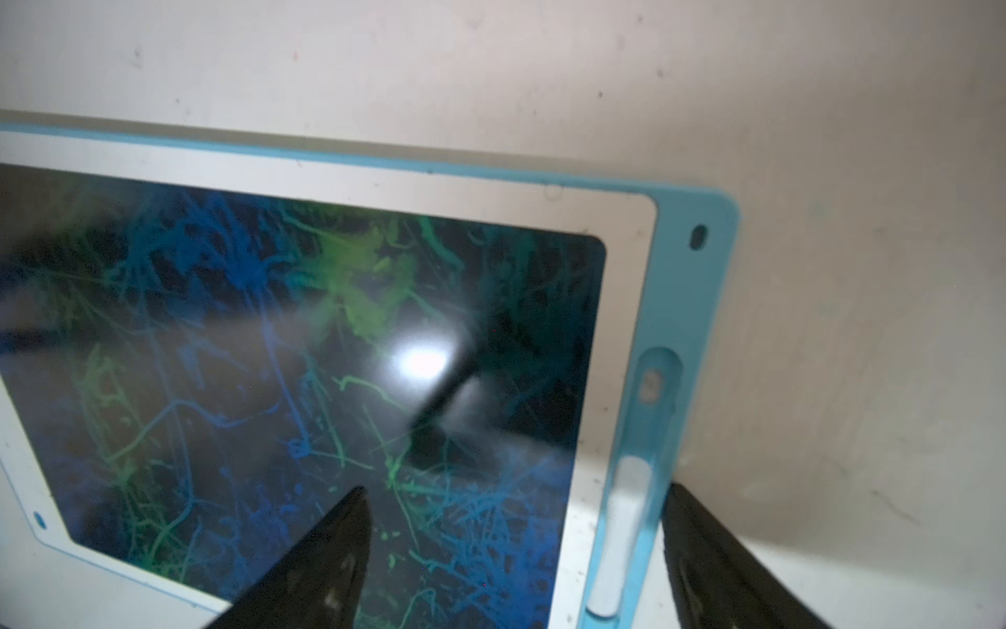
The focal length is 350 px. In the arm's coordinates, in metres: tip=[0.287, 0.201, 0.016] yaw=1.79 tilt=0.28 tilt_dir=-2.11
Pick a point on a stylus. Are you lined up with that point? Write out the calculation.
Stylus: pixel (630, 486)
Going straight down, the gripper lands at: (510, 501)
Offset right in the picture ≈ 0.032 m
Offset up in the picture ≈ 0.007 m
Picture right, in the arm's axes = (cos(yaw), sin(yaw)) = (cos(1.79), sin(1.79)) = (-0.217, 0.976)
Picture up, in the arm's axes = (-sin(yaw), cos(yaw)) = (-0.976, -0.217)
Move = offset right × picture right + offset up × picture up = 0.032 × (-0.217, 0.976) + 0.007 × (-0.976, -0.217) = (-0.014, 0.030) m
Goal = tip + move = (0.287, 0.201) + (-0.014, 0.030) = (0.273, 0.231) m
Length of the move = √((-0.014)² + 0.030²) = 0.033 m
Lined up (within 0.02 m)? 0.033 ≥ 0.02, so no
